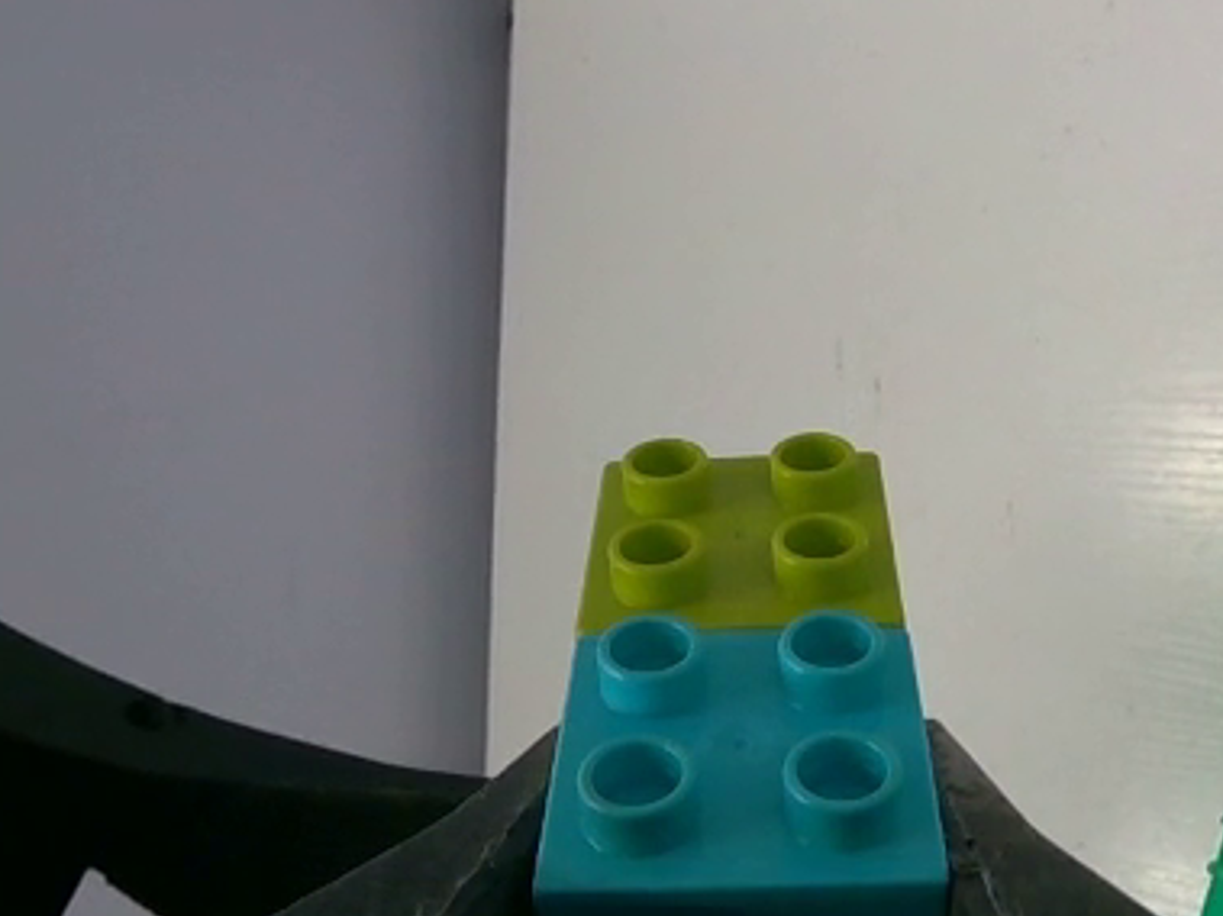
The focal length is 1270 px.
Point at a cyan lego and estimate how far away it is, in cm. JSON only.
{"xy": [747, 872], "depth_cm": 9.6}
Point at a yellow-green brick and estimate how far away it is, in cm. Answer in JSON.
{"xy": [766, 540], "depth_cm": 13.3}
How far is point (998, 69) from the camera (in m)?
0.486
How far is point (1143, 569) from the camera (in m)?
0.446
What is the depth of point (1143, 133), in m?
0.442
